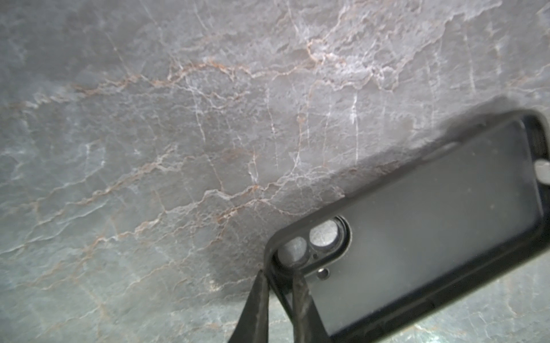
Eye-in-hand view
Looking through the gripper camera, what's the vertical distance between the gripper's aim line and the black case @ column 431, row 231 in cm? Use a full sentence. Relative to where the jaws point in the wrist view, the black case @ column 431, row 231 is 1.3cm up.
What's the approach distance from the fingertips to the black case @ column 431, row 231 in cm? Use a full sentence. The approach depth from the fingertips to the black case @ column 431, row 231 is about 1.6cm.
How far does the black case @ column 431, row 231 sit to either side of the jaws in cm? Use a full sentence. The left-right offset of the black case @ column 431, row 231 with respect to the end effector is 8.2cm right.
